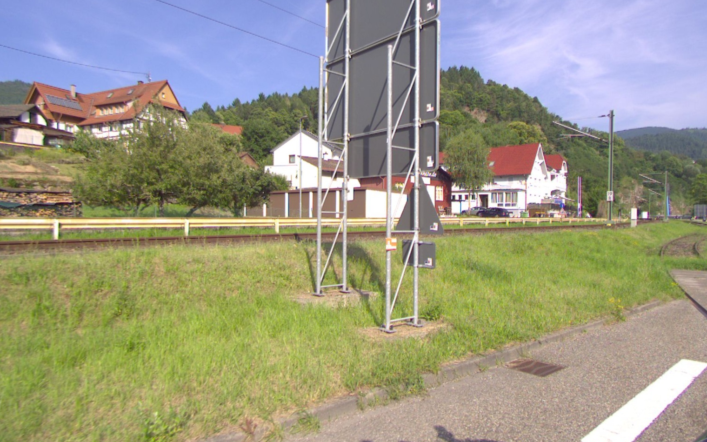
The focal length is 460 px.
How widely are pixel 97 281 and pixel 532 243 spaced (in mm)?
12271

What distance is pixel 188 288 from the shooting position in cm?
575

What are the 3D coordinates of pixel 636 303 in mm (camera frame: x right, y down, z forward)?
(4925, 1388, 8304)

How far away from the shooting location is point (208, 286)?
6031 mm

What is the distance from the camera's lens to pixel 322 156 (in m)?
6.64

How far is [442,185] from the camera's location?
62526 mm

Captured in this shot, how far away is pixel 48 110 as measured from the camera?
201ft

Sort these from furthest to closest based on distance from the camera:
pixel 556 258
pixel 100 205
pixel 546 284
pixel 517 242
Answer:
pixel 100 205 → pixel 517 242 → pixel 556 258 → pixel 546 284

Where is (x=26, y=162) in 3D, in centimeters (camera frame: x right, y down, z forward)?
(-2624, -454, 3587)

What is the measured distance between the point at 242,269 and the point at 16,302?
9.27 ft

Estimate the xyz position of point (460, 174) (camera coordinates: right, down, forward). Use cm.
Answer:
(1383, -580, 6073)

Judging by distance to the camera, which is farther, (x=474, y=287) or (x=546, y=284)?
(x=546, y=284)

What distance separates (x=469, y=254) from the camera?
982cm

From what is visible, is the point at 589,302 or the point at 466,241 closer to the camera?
the point at 589,302

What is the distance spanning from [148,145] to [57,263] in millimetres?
21473

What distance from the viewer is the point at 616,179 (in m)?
30.9

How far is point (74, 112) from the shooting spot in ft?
209

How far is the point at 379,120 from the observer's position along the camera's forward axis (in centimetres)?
627

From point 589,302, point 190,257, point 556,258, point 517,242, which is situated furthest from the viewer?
point 517,242

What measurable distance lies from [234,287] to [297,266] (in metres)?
1.36

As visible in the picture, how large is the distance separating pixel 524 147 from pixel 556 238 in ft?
210

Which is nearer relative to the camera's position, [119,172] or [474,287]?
[474,287]

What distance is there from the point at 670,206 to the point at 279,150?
59.0 m
